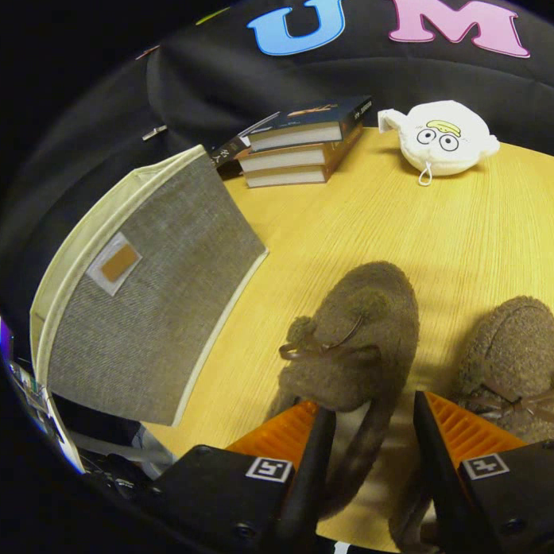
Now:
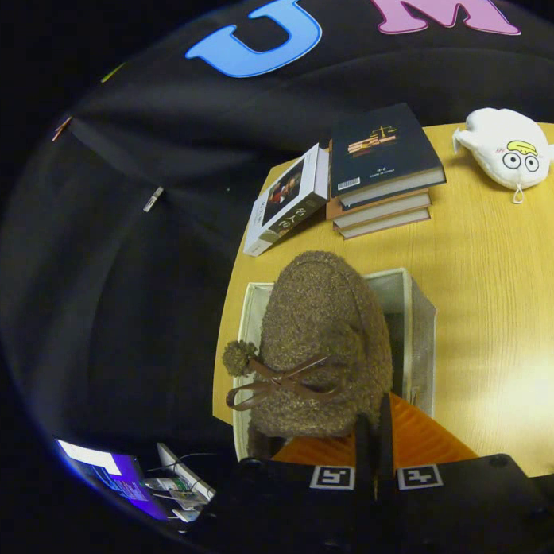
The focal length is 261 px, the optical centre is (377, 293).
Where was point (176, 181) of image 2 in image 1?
[178, 124]
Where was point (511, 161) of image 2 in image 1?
[425, 137]
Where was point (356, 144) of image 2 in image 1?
[298, 111]
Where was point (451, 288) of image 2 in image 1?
[296, 241]
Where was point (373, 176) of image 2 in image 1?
[282, 125]
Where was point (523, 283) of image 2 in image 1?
[378, 250]
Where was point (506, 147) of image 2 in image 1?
[426, 124]
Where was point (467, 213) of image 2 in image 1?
[363, 184]
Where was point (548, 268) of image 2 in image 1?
[421, 242]
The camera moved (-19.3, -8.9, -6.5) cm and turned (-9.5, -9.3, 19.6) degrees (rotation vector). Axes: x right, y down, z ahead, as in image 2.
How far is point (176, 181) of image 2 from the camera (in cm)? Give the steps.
Match in image 1: (178, 124)
Lens distortion: too large to triangulate
Depth ≈ 67.2 cm
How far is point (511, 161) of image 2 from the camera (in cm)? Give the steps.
Match in image 1: (425, 137)
Lens distortion: too large to triangulate
Depth ≈ 32.2 cm
